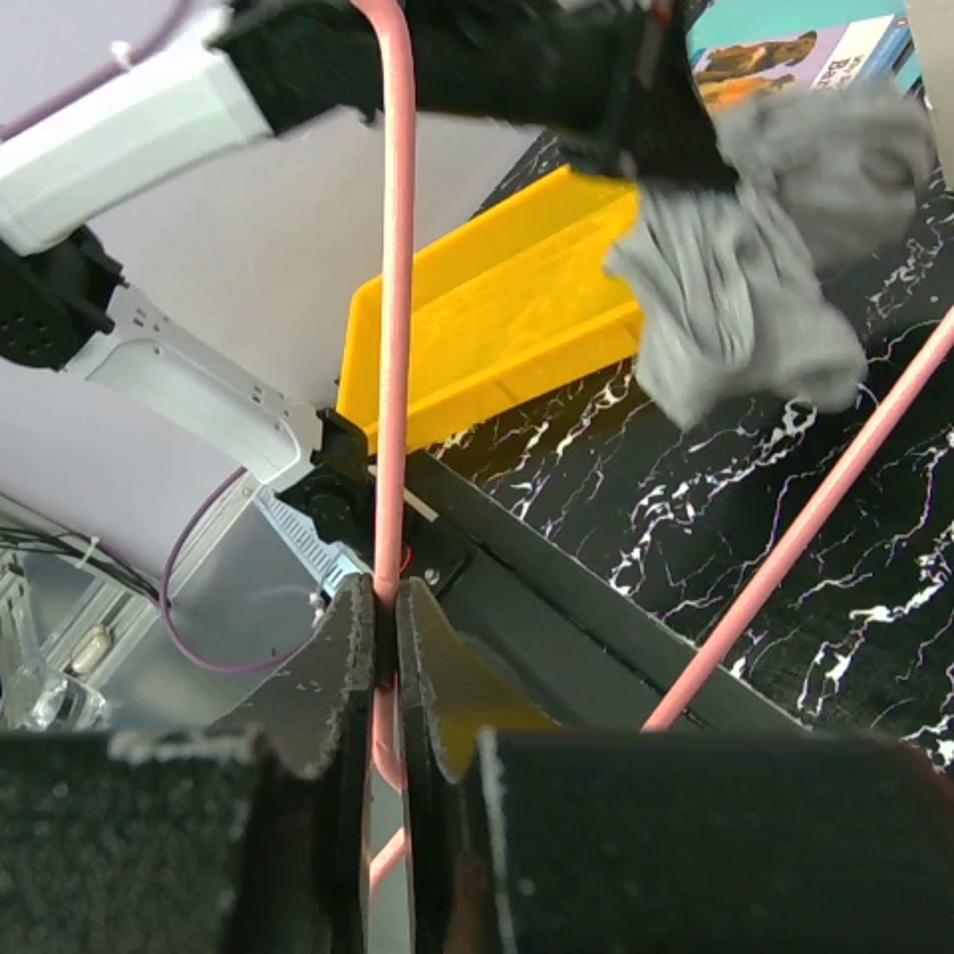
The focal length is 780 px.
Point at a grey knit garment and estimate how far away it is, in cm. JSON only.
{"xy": [722, 269], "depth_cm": 45.3}
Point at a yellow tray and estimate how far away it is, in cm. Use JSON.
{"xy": [519, 317], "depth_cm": 79.9}
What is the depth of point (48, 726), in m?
0.871
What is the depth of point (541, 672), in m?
0.568
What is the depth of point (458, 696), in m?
0.086
